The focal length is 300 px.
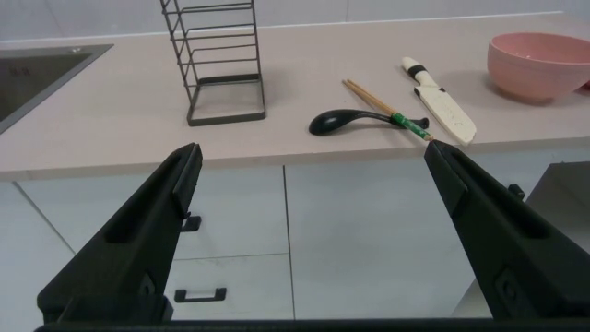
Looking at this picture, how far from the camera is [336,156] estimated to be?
382 mm

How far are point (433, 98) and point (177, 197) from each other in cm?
45.7

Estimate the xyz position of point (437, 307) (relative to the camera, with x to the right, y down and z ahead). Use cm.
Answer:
(33.7, 32.3, 71.3)

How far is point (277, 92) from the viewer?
0.514 meters

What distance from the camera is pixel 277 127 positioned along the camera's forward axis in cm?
42.7

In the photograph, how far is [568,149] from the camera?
0.401 meters

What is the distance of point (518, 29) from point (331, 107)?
640 mm

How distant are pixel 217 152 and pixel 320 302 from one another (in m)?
0.440

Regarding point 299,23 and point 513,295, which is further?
point 299,23

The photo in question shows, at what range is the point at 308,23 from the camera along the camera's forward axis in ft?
2.731

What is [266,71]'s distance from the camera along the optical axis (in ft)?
1.932

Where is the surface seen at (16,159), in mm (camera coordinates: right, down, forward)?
(-367, -16, 397)

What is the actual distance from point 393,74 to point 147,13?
2.173 feet

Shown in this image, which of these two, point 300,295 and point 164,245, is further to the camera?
point 300,295

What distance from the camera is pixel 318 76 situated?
561 mm

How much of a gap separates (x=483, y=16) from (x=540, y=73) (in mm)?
584

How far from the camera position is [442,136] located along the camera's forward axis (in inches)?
15.74

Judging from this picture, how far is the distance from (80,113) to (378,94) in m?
0.485

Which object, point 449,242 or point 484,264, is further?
point 449,242

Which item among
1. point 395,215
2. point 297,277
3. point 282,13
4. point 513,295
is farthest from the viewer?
point 282,13

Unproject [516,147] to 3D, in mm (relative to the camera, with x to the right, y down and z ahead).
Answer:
(287, -31, 389)

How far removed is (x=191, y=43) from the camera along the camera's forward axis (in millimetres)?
734

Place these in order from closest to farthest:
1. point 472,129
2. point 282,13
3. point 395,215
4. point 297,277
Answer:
point 472,129 < point 395,215 < point 297,277 < point 282,13
